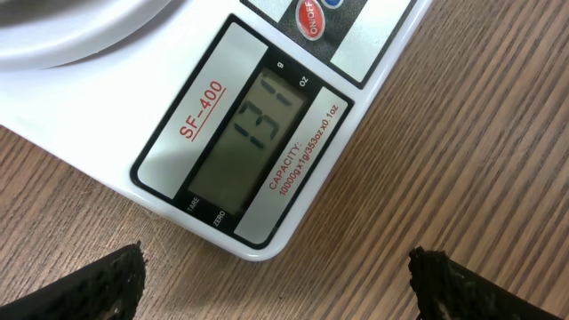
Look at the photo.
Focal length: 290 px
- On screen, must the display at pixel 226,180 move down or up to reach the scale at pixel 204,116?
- Up.
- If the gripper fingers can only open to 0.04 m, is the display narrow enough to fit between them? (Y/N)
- Y.
